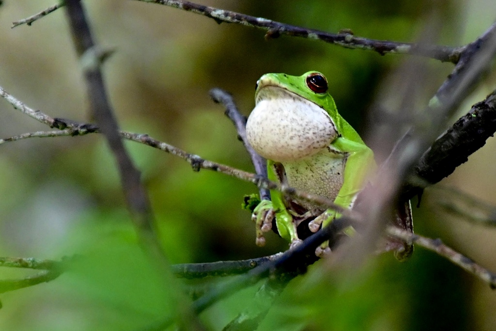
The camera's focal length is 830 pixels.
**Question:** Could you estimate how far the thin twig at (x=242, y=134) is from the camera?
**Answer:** 9.9 inches.

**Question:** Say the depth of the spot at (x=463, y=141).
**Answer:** 6.9 inches.

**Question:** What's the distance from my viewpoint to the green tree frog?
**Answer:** 8.0 inches.

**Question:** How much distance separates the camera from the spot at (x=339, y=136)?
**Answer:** 8.3 inches.

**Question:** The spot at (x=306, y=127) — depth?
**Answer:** 8.0 inches.

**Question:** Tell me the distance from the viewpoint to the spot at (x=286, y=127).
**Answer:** 8.0 inches.

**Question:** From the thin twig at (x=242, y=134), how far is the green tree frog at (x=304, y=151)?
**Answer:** 2.0 inches.

